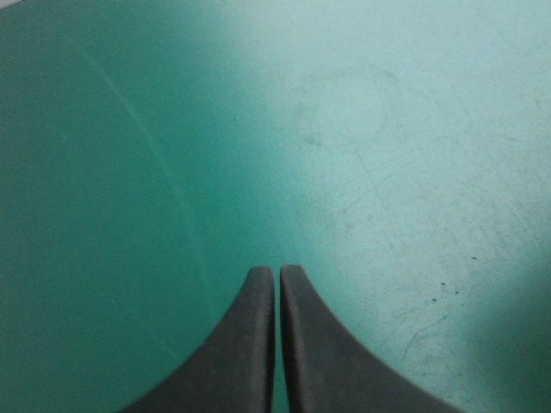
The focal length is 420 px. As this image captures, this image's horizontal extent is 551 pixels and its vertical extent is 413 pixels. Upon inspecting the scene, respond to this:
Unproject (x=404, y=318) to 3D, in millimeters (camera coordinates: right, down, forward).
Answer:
(94, 95, 306)

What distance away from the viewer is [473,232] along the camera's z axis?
1.037ft

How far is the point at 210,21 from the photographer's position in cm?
41.7

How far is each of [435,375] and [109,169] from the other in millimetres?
307

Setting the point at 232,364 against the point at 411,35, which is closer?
the point at 232,364

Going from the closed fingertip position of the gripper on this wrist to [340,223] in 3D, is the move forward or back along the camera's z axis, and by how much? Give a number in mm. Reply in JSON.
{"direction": "forward", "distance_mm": 214}

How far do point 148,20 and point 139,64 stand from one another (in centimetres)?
5.1

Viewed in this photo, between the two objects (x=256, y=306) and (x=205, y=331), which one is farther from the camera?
(x=205, y=331)

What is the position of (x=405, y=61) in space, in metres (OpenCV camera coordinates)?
(0.115, -0.107, 0.369)

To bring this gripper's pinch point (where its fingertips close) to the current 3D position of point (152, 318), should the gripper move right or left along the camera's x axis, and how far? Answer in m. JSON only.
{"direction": "left", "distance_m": 0.095}

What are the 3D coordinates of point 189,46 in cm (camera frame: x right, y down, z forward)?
(-7.9, -13.5, 41.2)

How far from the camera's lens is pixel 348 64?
1.238 ft

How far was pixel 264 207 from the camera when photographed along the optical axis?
0.35 meters

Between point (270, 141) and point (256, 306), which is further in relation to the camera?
point (270, 141)

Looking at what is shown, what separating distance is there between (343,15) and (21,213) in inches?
13.44

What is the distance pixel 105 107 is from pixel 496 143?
342 mm

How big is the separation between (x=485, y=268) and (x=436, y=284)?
0.04m

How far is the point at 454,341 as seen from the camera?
296 millimetres

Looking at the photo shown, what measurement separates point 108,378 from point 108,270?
0.08 metres

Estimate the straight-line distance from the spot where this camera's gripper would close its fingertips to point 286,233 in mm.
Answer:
219

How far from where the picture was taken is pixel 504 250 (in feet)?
1.01

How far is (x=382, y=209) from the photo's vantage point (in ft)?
1.09

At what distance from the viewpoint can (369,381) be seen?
0.07 metres

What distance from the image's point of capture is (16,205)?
1.272ft

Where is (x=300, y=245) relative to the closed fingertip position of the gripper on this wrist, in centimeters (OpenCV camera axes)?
(2.1, 1.6, 21.4)
